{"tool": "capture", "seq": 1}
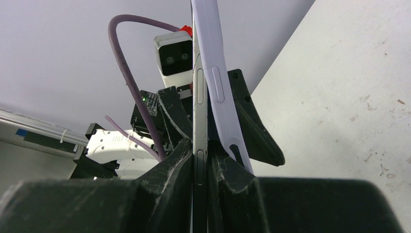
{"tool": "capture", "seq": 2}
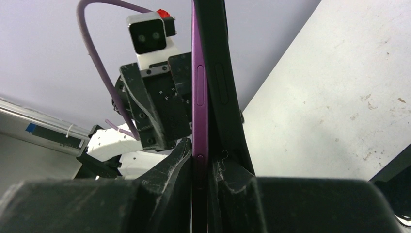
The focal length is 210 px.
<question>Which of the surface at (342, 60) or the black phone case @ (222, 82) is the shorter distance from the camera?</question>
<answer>The black phone case @ (222, 82).</answer>
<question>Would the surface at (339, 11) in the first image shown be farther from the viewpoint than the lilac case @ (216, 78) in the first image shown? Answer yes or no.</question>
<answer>Yes.</answer>
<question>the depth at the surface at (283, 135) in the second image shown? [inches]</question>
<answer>20.5 in.</answer>
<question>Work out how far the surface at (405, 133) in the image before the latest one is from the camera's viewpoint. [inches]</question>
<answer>11.6 in.</answer>
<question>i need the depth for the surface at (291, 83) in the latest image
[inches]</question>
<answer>22.5 in.</answer>
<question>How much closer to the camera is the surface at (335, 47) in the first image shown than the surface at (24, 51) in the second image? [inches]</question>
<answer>7.5 in.</answer>
